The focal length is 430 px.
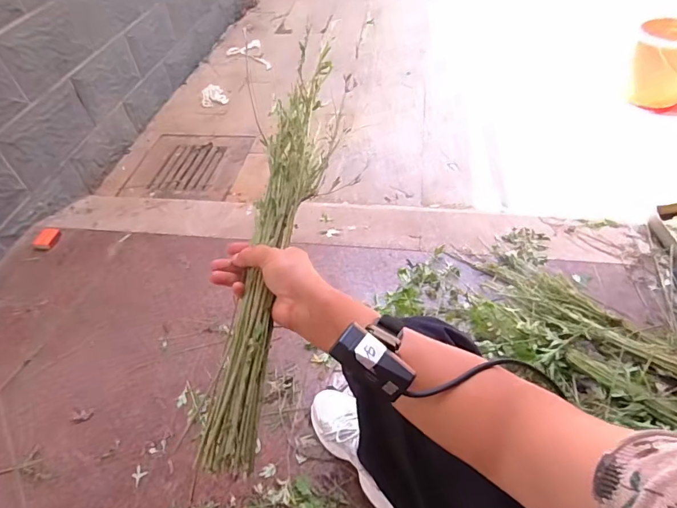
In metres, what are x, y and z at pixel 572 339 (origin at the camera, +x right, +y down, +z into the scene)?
(0.504, 0.185, 0.918)

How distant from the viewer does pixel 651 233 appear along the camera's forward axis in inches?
49.85

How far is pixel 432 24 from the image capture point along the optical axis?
236.9cm

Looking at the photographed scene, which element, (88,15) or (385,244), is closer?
(385,244)

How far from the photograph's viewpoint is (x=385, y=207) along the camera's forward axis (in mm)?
1481

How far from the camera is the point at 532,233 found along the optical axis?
1.27 meters

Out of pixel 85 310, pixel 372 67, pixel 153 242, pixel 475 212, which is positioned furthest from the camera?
pixel 372 67

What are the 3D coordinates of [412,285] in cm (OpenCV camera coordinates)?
(19.4, 8.3, 112.0)

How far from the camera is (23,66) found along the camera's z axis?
1285mm

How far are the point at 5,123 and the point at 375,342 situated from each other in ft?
4.61

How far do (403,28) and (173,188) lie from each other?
1525 millimetres

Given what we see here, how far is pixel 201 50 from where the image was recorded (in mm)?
2278

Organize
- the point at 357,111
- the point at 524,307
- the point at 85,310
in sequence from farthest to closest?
the point at 357,111 > the point at 85,310 > the point at 524,307

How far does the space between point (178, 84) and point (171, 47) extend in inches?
6.38

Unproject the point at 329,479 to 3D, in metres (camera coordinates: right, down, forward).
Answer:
(-0.017, 0.429, 0.811)

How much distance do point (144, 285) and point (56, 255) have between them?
0.34 metres

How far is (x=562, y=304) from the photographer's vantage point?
1024mm

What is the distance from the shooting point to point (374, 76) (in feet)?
6.89

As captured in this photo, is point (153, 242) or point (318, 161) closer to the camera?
point (318, 161)

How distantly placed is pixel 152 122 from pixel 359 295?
1364mm

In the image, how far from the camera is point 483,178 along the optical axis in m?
1.54

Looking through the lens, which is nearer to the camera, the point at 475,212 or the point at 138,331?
the point at 138,331

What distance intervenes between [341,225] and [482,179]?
57.8 centimetres
